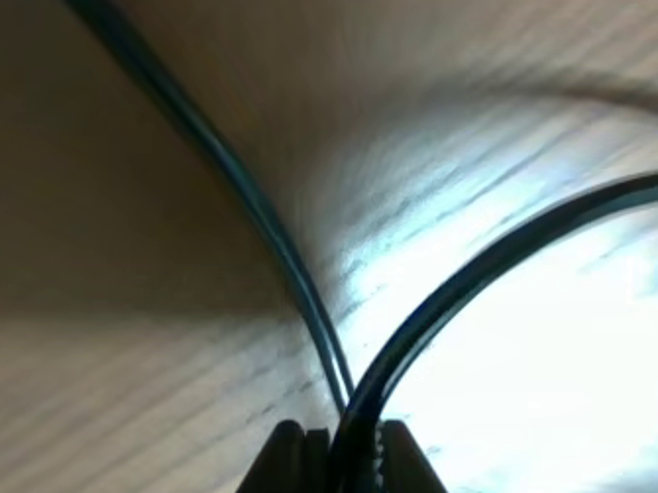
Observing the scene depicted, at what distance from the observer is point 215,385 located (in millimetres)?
115

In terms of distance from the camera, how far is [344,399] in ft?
0.385

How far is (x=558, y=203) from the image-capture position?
106 mm

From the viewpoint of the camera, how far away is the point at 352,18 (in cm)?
9.3

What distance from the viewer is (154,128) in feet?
0.317

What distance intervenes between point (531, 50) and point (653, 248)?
0.043 meters

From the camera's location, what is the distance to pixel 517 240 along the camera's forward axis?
108 mm

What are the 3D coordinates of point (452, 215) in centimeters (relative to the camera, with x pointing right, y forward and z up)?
(2.1, 10.6, 0.5)

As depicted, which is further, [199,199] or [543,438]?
[543,438]

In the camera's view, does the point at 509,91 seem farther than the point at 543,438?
No

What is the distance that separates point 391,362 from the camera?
0.113 metres

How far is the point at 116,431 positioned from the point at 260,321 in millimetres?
34

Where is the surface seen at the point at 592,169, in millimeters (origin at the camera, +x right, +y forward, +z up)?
(44, 105, 13)

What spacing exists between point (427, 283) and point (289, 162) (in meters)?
0.032

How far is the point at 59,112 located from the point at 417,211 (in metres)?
0.057

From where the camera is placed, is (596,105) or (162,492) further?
(162,492)

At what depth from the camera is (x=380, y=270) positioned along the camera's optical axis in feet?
0.356

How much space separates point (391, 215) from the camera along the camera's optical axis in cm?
10.5

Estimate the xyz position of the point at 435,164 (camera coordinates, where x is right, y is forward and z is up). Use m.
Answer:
(0.017, 0.102, 0.013)

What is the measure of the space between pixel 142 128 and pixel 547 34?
6.3 cm

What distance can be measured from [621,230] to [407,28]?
0.052m
